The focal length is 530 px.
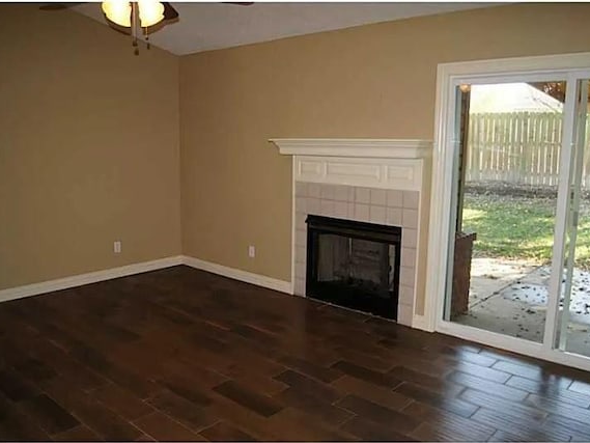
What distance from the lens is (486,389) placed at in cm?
315

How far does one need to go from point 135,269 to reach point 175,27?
2.55 m

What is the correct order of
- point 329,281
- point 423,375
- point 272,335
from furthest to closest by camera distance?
point 329,281, point 272,335, point 423,375

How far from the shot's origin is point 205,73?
222 inches

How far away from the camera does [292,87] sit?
4880mm

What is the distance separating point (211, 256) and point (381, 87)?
2.77 meters

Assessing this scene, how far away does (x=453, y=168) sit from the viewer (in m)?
3.99

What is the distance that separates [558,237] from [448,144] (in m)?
1.01

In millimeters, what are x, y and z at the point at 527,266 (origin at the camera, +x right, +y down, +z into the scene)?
(1694, 325, 3811)

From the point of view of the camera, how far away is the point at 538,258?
3712mm

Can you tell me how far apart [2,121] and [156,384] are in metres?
2.92

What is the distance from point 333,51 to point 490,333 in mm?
2626

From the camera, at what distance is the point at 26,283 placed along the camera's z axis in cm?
497

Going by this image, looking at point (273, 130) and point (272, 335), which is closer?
point (272, 335)

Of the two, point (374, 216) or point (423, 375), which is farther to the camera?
point (374, 216)

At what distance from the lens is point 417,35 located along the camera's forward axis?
3987 mm

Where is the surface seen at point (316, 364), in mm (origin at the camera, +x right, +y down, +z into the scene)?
(145, 949, 3494)

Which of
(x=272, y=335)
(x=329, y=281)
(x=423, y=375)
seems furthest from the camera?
(x=329, y=281)

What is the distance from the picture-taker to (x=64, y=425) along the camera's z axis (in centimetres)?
275

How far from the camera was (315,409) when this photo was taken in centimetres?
292

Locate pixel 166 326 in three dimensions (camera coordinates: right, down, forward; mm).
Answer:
(-1018, 830, 4196)

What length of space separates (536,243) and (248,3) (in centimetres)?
253

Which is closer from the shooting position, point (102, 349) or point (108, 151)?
point (102, 349)
